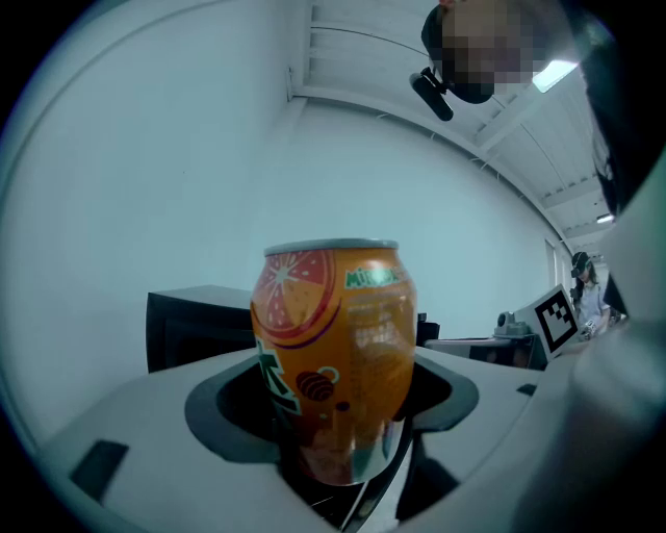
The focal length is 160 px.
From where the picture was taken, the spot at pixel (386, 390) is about 0.064m away.
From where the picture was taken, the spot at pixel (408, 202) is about 1.070m away.
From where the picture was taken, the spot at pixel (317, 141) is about 1.032m away.
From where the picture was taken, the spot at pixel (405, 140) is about 1.156m away.
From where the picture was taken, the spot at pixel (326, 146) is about 1.036m away.
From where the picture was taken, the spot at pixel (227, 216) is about 0.784m away.
